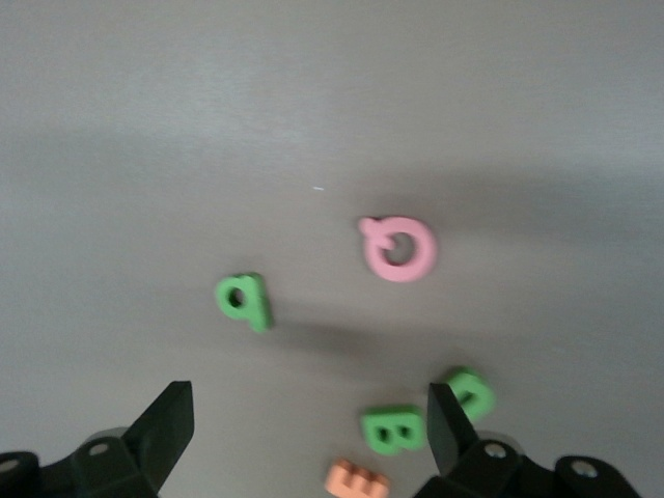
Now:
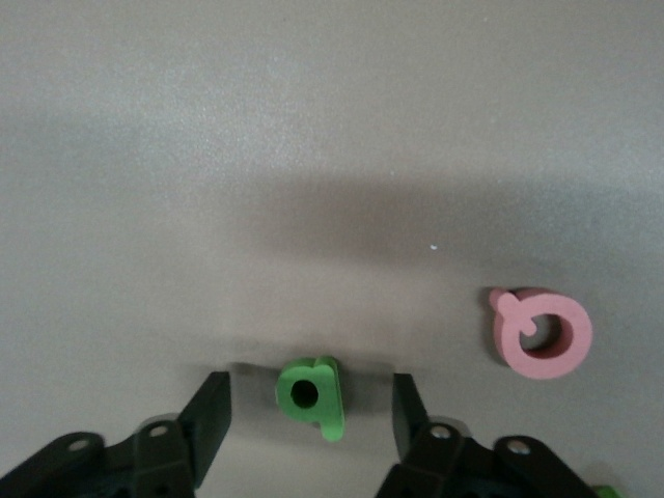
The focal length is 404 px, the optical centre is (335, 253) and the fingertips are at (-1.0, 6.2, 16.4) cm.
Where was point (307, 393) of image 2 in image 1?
[238, 296]
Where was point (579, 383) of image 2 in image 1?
[426, 283]
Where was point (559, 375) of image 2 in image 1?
[412, 278]
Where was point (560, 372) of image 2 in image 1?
[413, 276]
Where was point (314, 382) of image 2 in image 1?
[243, 289]
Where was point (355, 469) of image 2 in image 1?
[281, 355]
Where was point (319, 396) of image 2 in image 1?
[247, 299]
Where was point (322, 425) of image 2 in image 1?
[251, 321]
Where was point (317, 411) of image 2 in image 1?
[247, 310]
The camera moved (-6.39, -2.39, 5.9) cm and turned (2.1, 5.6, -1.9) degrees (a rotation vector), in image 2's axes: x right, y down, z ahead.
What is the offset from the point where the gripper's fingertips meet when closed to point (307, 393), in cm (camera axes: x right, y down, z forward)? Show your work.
Same point in image 1: (238, 296)
Lens distortion: small
Corrected for the turn = (238, 296) rotated by (-2.1, -5.6, 1.9) degrees = (193, 309)
Parallax in x = 193 - 307 = -114 px
Pixels from centre = 193 - 335 = -142 px
Depth = (focal length * move right - pixels from centre * move ahead) / parallax = (404 * (-6.39) - (-142) * 5.9) / (-114) = (-2581.56 - (-837.8)) / (-114) = -1743.76 / (-114) = 15.3 cm
Right of the camera = (x - centre x) * depth / focal length = (307 - 335) * 15.3 / 404 = -1.1 cm
Down from the camera = (y - centre y) * depth / focal length = (393 - 253) * 15.3 / 404 = 5.3 cm
Offset = (right, down, depth) - fingertips = (-1.1, 5.3, 15.3) - (-1.0, 6.2, 16.4) = (-0.1, -0.9, -1.1) cm
If I closed now, would that point be between the fingertips? yes
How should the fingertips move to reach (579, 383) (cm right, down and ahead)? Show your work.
Same point in image 1: (426, 283)
Lens distortion: small
Corrected for the turn = (426, 283) rotated by (-2.1, -5.6, 1.9) degrees = (384, 300)
Parallax in x = 384 - 579 = -195 px
Pixels from centre = 384 - 335 = 49 px
Depth = (focal length * move right - pixels from centre * move ahead) / parallax = (404 * (-6.39) - 49 * 5.9) / (-195) = (-2581.56 - 289.1) / (-195) = -2870.66 / (-195) = 14.7 cm
Right of the camera = (x - centre x) * depth / focal length = (579 - 335) * 14.7 / 404 = 8.9 cm
Down from the camera = (y - centre y) * depth / focal length = (383 - 253) * 14.7 / 404 = 4.7 cm
Offset = (right, down, depth) - fingertips = (8.9, 4.7, 14.7) - (-1.0, 6.2, 16.4) = (9.9, -1.5, -1.7) cm
If I closed now, would that point be between the fingertips? no
